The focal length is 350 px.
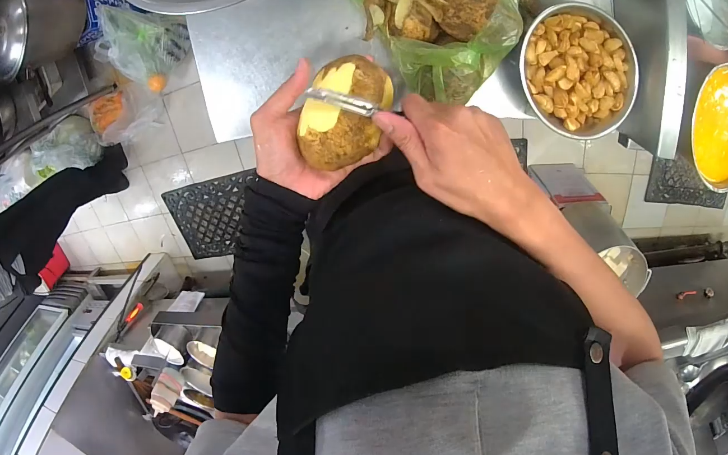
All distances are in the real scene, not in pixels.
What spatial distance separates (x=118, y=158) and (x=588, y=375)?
204.1 cm

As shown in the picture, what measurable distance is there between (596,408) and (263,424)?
0.23 metres

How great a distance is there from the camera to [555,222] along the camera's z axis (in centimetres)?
27.6

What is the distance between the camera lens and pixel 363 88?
288mm

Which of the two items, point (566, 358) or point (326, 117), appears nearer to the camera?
point (566, 358)

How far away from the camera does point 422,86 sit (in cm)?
38.7

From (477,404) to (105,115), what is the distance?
180.4 centimetres

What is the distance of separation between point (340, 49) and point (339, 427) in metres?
0.42

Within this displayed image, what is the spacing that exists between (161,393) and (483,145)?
1.04 meters

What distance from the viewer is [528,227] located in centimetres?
27.3

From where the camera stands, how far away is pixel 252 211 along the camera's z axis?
0.32 m

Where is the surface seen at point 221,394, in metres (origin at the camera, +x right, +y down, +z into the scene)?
(-0.159, 0.184, 0.328)

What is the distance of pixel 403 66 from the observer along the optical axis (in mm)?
377

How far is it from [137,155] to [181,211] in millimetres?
404

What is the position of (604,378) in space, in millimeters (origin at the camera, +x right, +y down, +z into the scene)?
(167, 98, 177)

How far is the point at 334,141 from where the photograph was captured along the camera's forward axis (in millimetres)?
288

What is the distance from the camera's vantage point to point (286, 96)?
286 millimetres

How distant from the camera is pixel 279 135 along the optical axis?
291 mm

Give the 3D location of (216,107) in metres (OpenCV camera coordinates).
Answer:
(-0.221, -0.187, 0.469)
